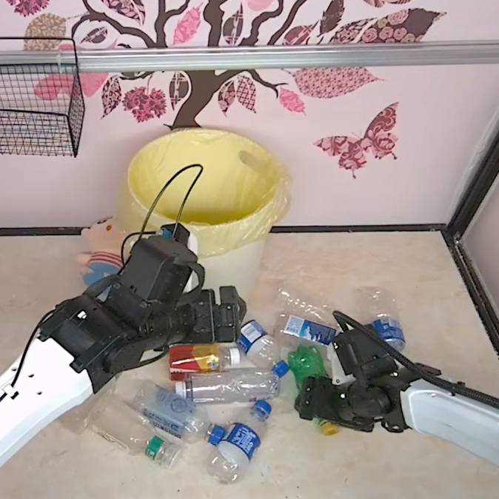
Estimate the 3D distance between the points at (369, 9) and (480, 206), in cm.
54.2
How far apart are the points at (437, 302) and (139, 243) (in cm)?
81.4
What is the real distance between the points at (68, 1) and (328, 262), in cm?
72.5
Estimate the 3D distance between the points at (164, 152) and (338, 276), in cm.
46.7
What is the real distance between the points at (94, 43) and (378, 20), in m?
0.49
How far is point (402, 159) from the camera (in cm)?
116.5
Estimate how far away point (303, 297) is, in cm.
109.3
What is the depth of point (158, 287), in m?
0.54
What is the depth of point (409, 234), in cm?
124.7
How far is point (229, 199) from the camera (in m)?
1.07
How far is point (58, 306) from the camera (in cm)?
53.2
